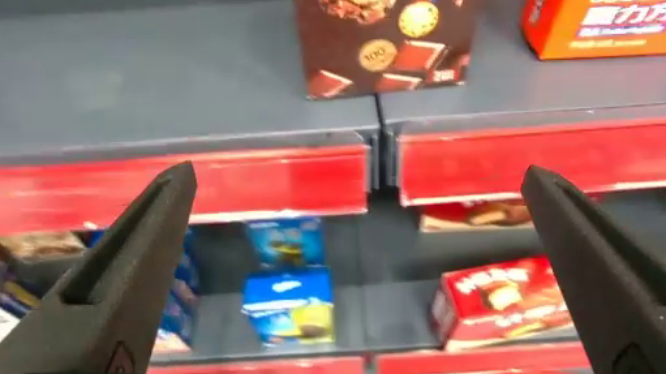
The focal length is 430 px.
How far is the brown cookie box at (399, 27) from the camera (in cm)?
20.8
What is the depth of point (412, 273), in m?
0.561
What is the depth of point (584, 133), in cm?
21.1
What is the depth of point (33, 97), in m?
0.258
